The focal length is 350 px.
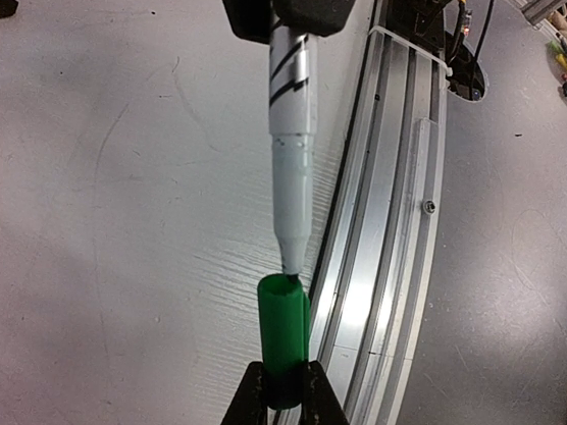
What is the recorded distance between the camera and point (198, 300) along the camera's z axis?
216 millimetres

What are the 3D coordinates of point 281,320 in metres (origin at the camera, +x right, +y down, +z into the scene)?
(0.000, 0.025, 0.079)

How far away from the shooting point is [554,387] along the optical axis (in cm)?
28.7

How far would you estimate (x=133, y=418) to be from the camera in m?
0.185

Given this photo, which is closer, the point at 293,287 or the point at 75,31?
the point at 293,287

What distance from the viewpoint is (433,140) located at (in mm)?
289

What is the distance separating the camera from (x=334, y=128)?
275 millimetres

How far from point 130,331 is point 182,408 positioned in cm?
6.0

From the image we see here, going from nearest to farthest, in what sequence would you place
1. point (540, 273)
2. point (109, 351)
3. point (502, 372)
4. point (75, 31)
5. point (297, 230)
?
1. point (297, 230)
2. point (109, 351)
3. point (75, 31)
4. point (502, 372)
5. point (540, 273)

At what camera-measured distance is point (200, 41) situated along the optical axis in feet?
0.839

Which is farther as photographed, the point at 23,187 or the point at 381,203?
the point at 381,203

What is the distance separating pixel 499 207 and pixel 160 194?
0.310 meters

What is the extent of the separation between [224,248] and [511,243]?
0.280m

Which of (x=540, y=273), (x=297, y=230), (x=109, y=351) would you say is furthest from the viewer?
(x=540, y=273)

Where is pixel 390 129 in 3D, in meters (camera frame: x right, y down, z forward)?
(0.090, -0.070, 0.279)

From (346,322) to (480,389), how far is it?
163 millimetres

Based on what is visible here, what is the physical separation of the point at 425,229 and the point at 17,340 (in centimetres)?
31.2

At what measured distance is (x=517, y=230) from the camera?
30.7 centimetres

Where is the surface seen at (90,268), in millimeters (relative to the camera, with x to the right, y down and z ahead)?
(-124, 37, 199)

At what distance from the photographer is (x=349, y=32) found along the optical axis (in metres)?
0.306

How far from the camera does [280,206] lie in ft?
0.229

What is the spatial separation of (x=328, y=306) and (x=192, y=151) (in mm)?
143

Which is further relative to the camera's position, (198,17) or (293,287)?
(198,17)
